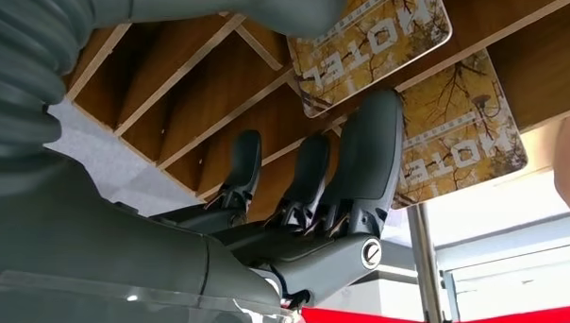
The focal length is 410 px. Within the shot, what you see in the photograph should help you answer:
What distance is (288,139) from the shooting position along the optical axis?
175 mm

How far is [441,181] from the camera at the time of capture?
0.142 metres

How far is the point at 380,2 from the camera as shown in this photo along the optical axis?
11.3 cm

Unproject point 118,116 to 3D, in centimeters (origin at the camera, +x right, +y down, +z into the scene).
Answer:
(-7.8, -2.1, 19.7)

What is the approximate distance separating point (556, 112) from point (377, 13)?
0.208 feet

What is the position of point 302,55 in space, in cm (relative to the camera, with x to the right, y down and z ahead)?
(0.6, -3.6, 13.7)

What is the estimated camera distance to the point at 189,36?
0.527ft

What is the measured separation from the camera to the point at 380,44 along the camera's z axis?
0.113m

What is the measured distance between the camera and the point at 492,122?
12.9 cm

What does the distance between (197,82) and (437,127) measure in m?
0.117

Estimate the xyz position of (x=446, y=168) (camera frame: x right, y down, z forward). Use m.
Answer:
(0.058, 0.003, 0.141)

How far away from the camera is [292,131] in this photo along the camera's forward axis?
0.576 ft

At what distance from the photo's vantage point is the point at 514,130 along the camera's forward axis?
0.407 ft

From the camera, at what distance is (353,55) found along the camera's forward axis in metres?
0.121

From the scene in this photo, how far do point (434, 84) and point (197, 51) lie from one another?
87mm
